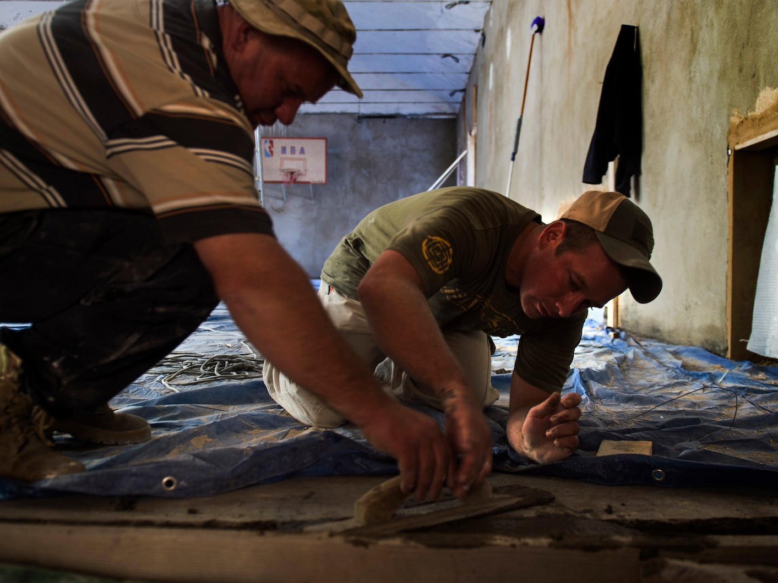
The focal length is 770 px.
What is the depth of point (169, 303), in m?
1.336
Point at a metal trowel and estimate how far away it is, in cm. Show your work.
Pixel: (425, 516)
Edge pixels: (304, 529), (550, 494)
Span in the image = √((550 − 304)² + (529 − 494)²) = 248 px
True span ≈ 39.2 cm
Depth = focal length × true span ÷ span in the image = 770 × 39.2 ÷ 248 = 121.7 cm
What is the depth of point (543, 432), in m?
1.550
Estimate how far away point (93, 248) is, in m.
1.309
